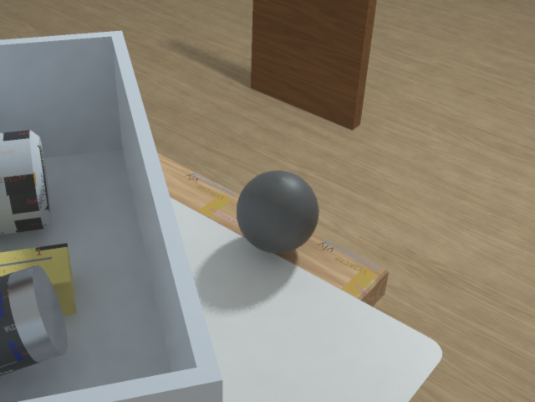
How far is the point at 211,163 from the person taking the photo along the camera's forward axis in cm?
201.8

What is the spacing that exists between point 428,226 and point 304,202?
4.358 feet

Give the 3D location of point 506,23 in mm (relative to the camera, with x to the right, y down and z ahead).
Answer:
(957, -713, 2902)

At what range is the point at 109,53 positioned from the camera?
25.23 inches

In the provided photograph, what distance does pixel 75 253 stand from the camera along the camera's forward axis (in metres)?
0.579

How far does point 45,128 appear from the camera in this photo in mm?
667

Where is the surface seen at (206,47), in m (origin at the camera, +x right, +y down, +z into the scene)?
(-0.222, -0.555, 2.615)

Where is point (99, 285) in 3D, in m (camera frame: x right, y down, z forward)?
(-0.128, 0.064, 0.551)

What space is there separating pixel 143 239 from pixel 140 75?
1917 millimetres

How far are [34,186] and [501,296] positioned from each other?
1315 millimetres

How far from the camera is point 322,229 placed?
180.2 centimetres

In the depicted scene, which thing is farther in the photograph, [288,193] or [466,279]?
[466,279]

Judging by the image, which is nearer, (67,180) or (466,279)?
(67,180)

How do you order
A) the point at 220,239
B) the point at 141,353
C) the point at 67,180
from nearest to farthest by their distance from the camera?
the point at 141,353
the point at 220,239
the point at 67,180

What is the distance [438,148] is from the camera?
6.977 feet

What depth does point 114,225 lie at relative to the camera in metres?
0.609

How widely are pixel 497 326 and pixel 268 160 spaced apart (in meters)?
0.789

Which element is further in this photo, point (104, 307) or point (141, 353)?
point (104, 307)

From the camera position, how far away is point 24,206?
0.553 meters

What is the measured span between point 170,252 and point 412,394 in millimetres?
197

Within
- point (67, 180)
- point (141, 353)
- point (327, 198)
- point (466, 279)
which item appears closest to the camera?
point (141, 353)

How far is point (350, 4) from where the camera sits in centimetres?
198.5

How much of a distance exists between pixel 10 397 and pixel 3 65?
29.4 cm
